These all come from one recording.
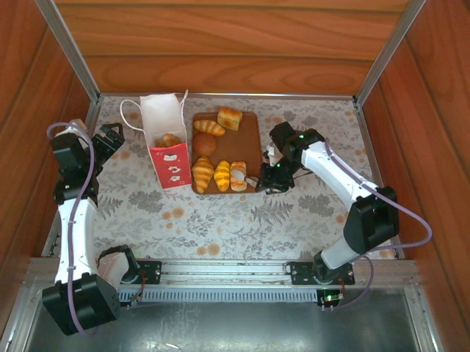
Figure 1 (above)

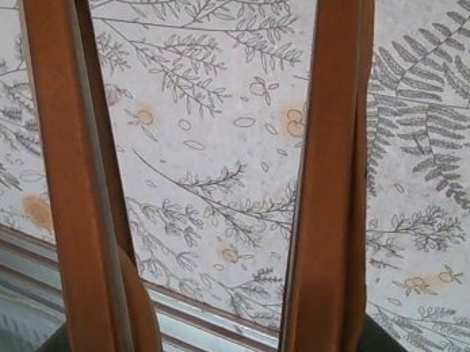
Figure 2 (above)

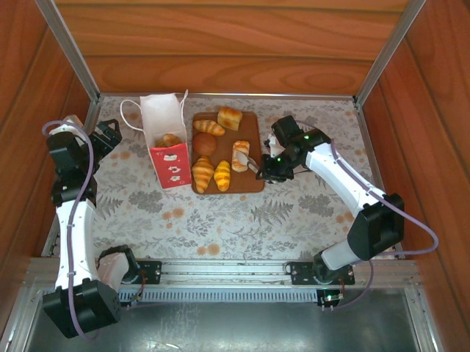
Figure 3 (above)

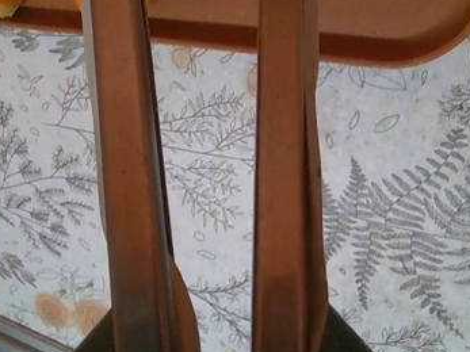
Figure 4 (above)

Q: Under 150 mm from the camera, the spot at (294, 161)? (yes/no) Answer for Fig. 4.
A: yes
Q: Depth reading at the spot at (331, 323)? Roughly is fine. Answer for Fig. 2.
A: about 75 mm
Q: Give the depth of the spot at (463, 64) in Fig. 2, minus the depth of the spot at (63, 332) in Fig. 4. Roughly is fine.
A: -183 mm
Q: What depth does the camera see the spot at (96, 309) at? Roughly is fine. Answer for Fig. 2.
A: about 74 mm
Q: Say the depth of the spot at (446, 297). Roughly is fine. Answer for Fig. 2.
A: about 247 mm
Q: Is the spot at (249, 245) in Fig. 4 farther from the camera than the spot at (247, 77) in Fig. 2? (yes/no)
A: yes
